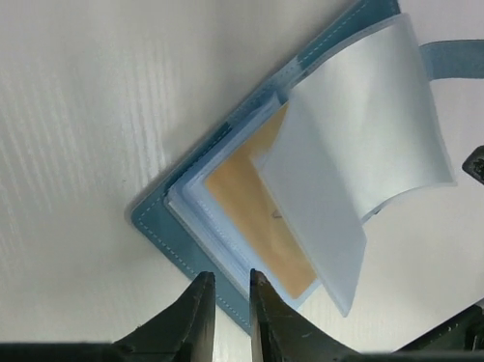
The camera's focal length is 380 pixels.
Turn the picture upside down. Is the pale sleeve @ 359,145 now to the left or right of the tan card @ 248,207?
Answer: left
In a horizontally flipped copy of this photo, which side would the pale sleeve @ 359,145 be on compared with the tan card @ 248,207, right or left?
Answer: left
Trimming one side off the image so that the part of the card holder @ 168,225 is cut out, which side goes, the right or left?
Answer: left
